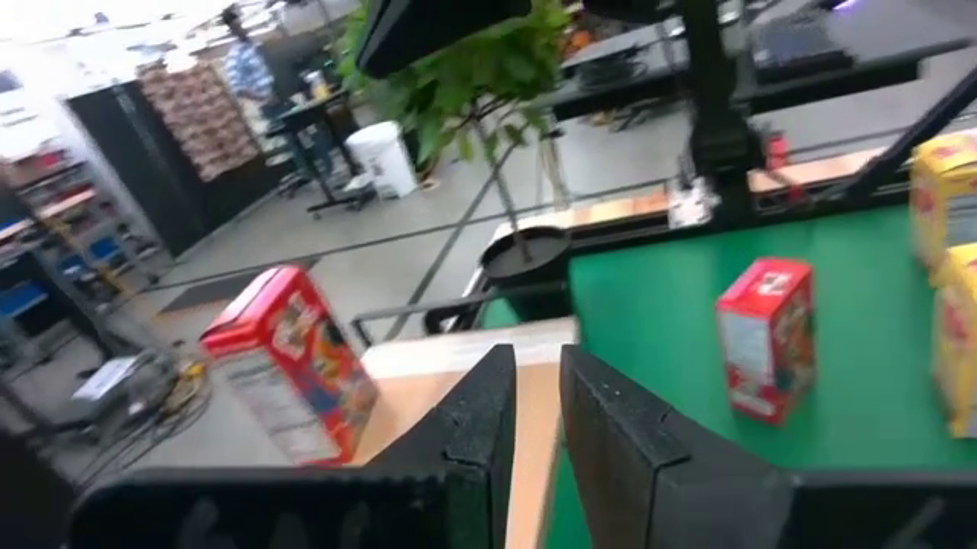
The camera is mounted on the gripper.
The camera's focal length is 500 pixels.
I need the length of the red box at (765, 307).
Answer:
Around 13.6 cm.
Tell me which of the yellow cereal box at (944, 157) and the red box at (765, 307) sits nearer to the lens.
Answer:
The red box.
